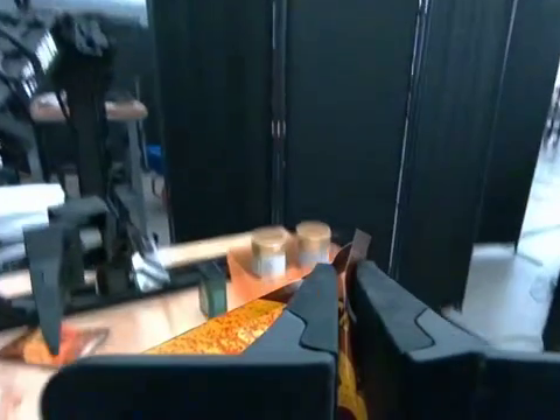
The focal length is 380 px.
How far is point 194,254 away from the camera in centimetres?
76.6

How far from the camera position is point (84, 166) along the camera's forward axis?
1.797ft

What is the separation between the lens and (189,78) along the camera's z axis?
1286 mm

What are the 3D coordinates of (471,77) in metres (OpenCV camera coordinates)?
(0.765, -0.528, 1.456)

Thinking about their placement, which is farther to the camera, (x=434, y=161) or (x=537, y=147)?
(x=537, y=147)

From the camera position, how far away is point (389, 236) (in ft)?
5.339

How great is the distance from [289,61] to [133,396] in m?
1.291

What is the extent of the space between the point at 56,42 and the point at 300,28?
91.2 cm

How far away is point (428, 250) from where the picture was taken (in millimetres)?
1747

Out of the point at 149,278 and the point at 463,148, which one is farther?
the point at 463,148

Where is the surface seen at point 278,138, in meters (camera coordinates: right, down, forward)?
(-0.004, -0.248, 1.316)

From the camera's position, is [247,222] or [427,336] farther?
[247,222]

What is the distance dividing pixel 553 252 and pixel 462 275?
4.784 feet

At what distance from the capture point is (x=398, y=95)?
137.2cm

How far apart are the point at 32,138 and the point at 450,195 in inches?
64.36

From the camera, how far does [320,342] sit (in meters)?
0.062

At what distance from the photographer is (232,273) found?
0.634 metres

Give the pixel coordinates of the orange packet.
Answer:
[233,327]
